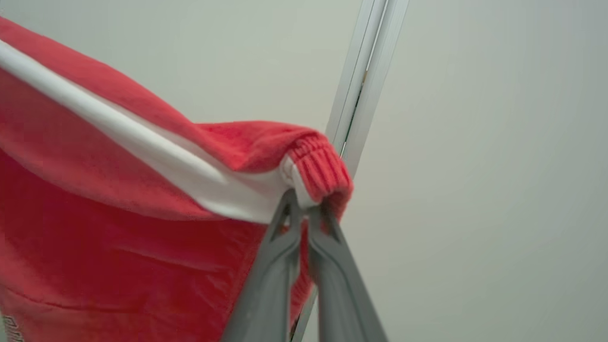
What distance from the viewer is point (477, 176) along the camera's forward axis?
0.442 metres

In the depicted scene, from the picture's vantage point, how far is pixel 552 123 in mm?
405

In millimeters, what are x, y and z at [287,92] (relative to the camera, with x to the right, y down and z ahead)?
(-29, -142, 530)

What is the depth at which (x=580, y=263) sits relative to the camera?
0.401 meters

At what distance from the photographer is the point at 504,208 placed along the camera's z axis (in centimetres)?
43.2

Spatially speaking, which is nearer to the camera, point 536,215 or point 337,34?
point 536,215

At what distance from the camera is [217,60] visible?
570mm

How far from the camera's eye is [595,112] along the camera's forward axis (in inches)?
15.24

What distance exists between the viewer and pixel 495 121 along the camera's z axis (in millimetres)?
430

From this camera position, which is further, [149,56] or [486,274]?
[149,56]

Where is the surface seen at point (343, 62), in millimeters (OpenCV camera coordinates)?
(66, -185, 498)

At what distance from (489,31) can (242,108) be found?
1.393 feet

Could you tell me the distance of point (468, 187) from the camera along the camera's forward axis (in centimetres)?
44.7

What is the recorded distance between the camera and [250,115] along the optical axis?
1.812 ft

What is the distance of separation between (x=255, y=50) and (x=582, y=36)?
0.504m

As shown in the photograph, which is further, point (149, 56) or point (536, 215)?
point (149, 56)

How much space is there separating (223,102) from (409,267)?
0.457m

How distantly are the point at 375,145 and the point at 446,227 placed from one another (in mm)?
176

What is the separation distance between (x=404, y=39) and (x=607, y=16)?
0.894 ft

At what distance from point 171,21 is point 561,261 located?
2.660 feet

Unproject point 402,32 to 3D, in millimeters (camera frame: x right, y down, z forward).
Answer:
(157, -221, 466)
